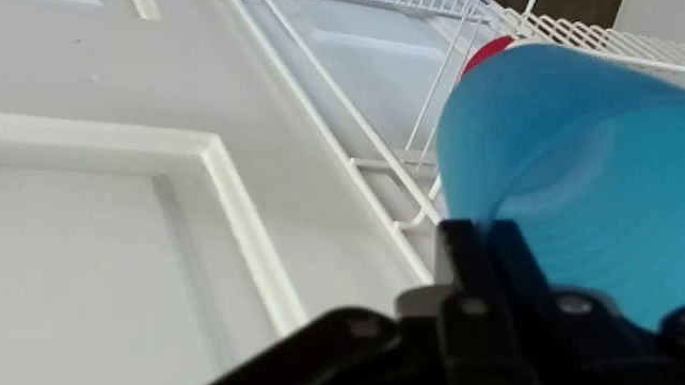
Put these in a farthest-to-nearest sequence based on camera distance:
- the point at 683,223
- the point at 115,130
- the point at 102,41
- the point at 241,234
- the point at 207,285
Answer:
1. the point at 102,41
2. the point at 115,130
3. the point at 241,234
4. the point at 207,285
5. the point at 683,223

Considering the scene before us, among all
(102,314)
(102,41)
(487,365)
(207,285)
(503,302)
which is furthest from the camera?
(102,41)

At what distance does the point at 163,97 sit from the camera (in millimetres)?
491

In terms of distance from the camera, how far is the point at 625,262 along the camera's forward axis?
200mm

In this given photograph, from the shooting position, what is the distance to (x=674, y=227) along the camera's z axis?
0.639 feet

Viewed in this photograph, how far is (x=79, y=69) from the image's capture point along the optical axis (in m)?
0.49

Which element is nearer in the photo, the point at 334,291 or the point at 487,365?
the point at 487,365

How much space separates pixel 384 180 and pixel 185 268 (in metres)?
0.15

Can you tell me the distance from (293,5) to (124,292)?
0.45 m

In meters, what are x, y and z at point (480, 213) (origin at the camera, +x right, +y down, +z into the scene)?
(0.029, 0.004, 0.164)

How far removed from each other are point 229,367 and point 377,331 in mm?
215

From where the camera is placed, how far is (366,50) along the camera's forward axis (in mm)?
682

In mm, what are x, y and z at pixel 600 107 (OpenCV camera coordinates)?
(53, -18, 161)

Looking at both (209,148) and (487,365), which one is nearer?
(487,365)

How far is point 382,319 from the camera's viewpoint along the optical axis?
0.12 meters

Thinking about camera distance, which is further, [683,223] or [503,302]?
[683,223]

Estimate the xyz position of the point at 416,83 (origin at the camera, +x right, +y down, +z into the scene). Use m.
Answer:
(0.062, -0.091, 0.652)

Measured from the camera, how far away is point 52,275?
33.7cm

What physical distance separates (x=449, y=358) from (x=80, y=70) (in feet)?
1.43

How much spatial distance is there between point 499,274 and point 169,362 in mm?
204

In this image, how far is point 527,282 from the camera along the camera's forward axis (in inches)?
5.47

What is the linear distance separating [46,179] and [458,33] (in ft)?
1.61

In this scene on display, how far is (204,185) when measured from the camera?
0.43 meters
